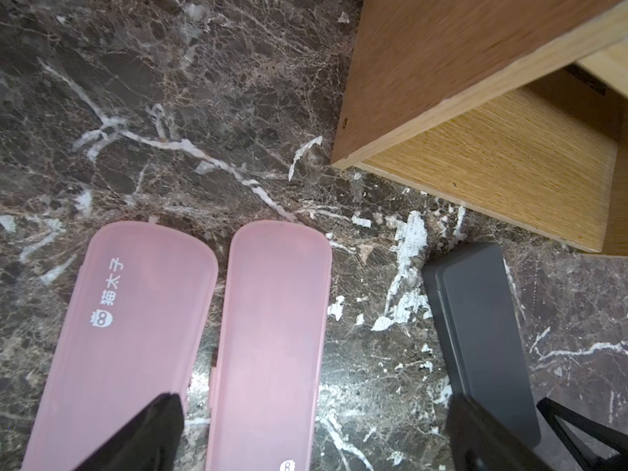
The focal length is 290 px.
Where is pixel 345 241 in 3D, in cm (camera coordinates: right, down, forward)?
(2.5, 0.5, 23.9)

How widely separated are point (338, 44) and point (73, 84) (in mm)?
183

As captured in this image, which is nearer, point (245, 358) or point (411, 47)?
point (411, 47)

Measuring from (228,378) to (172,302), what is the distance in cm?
6.0

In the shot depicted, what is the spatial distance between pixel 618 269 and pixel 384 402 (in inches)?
13.37

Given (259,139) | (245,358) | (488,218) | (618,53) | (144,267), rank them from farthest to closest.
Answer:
1. (488,218)
2. (259,139)
3. (245,358)
4. (144,267)
5. (618,53)

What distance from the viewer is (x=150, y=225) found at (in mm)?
180

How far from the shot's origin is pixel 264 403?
0.659 ft

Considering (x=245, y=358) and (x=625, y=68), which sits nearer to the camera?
(x=625, y=68)

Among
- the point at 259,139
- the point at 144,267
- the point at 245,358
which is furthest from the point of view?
the point at 259,139

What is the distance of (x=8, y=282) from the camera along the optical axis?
0.17m

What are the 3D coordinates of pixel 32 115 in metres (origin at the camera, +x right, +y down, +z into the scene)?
(-0.166, -0.066, 0.174)

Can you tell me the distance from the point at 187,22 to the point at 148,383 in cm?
22.0

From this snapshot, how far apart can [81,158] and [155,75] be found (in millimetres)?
68

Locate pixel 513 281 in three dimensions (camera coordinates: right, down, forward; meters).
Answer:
(0.204, 0.044, 0.300)

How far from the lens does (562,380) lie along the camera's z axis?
32.7 centimetres

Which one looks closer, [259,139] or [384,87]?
[384,87]

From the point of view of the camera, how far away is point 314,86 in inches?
9.02

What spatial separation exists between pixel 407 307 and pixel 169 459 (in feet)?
0.70

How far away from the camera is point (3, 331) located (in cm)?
17.0

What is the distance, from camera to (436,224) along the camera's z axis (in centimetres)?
26.8

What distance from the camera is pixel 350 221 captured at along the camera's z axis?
0.24m

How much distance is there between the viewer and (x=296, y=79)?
8.85 inches
